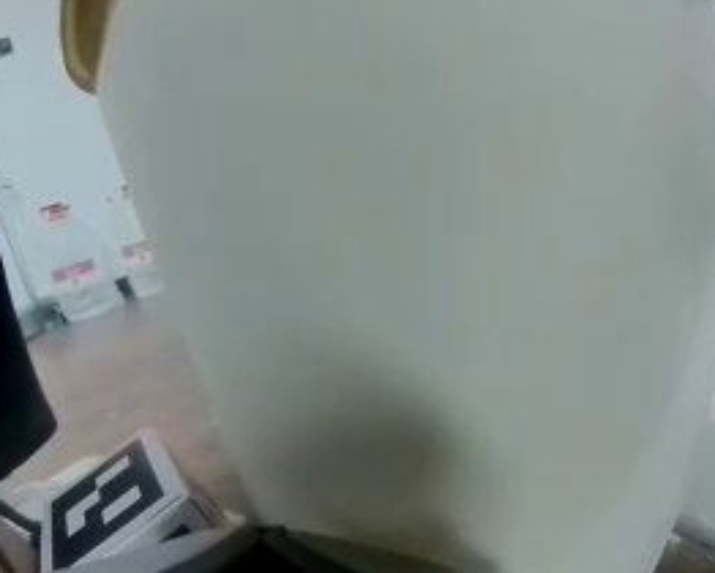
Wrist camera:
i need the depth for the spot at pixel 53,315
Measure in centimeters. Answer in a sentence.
Seen from the camera, the spot at pixel 53,315 lies at a depth of 172.6 cm.
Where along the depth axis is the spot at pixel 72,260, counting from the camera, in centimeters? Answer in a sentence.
The range from the camera to the spot at pixel 72,260 is 171.4 cm.
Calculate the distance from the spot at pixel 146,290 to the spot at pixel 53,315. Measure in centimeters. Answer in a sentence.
The direct distance between the spot at pixel 146,290 and the spot at pixel 53,315 works out to 50.7 cm.
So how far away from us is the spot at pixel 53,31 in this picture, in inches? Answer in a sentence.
The spot at pixel 53,31 has a depth from the camera of 64.9 in.
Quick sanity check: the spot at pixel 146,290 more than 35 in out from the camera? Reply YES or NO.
YES
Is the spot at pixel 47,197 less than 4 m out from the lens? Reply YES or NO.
YES
